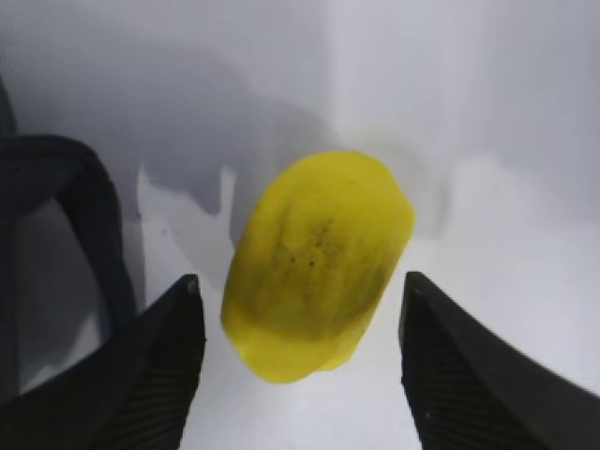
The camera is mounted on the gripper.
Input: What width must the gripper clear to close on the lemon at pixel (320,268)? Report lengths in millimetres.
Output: 40
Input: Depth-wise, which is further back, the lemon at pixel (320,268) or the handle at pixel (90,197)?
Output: handle
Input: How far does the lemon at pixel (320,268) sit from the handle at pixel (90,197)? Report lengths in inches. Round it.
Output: 4
